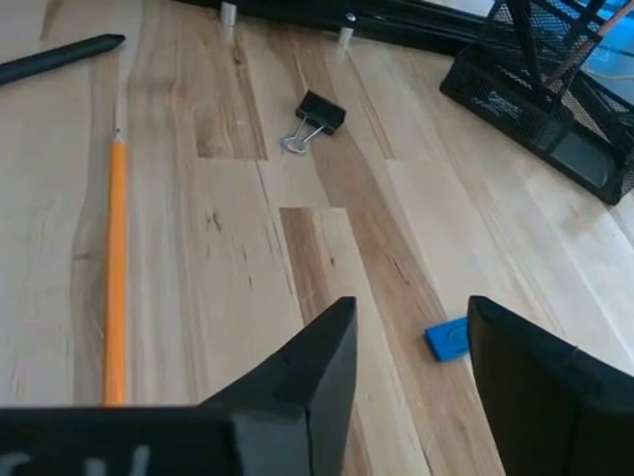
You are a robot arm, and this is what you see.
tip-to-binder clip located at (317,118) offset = Left 55 mm; up 27 mm; forward 226 mm
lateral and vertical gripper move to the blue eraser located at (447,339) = Right 27 mm; down 82 mm
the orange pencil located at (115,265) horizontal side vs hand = Left
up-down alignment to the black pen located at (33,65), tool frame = Up 63 mm
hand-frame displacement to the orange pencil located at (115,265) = Left 134 mm; down 27 mm; forward 87 mm
